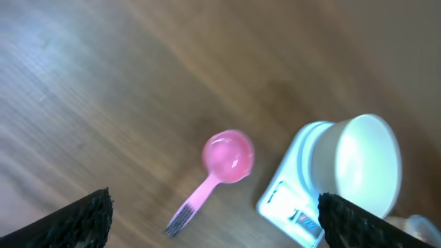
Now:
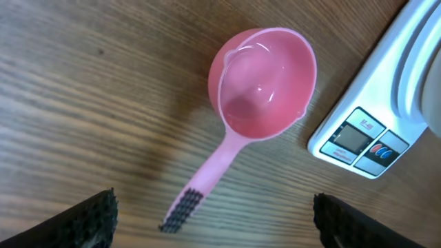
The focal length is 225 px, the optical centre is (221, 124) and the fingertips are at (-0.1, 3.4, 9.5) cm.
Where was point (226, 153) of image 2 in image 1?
[208, 185]
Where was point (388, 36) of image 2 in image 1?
[291, 146]
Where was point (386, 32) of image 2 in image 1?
[290, 144]
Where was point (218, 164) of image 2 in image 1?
[203, 191]
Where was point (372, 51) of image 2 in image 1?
[285, 153]
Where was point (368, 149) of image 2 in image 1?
[297, 218]
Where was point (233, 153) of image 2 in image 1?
[212, 186]
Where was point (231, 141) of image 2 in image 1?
[212, 178]
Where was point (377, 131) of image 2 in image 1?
[298, 203]
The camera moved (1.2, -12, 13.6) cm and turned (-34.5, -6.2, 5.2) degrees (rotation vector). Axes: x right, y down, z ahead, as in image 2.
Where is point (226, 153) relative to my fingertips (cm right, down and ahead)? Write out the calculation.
In image 1: (208, 185)
Lens distortion: small
Without the rotation = (208, 185) rotated by (34.5, 6.2, -5.2) degrees = (232, 45)
Parallax in y = 45 - 153 = -108 px
Pixels from centre = 45 - 124 = -79 px
Depth = (focal length × move down - pixels from centre × move ahead) / parallax = (225 × (-12) - (-79) × 13.6) / (-108) = (-2700 - (-1074.4)) / (-108) = -1625.6 / (-108) = 15.1 cm
Right of the camera = (x - centre x) × depth / focal length = (226 - 221) × 15.1 / 225 = 0.3 cm
Down from the camera = (y - centre y) × depth / focal length = (153 - 124) × 15.1 / 225 = 1.9 cm
Offset = (right, down, depth) - fingertips = (0.3, 1.9, 15.1) - (-0.1, 3.4, 9.5) = (0.4, -1.5, 5.6) cm
Would closing now pinch that exact spot? no
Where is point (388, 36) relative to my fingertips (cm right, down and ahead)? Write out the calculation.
In image 1: (291, 146)
Lens distortion: small
Without the rotation = (291, 146) rotated by (34.5, 6.2, -5.2) degrees = (327, -12)
Parallax in x = 327 - 388 = -61 px
Pixels from centre = 327 - 221 = 106 px
Depth = (focal length × move right - pixels from centre × move ahead) / parallax = (225 × 1.2 - 106 × 13.6) / (-61) = (270 - 1441.6) / (-61) = -1171.6 / (-61) = 19.2 cm
Right of the camera ≈ 14.5 cm
Down from the camera ≈ -7.7 cm
Offset = (right, down, depth) - fingertips = (14.5, -7.7, 19.2) - (-0.1, 3.4, 9.5) = (14.6, -11.1, 9.7) cm
Would closing now pinch that exact spot? no
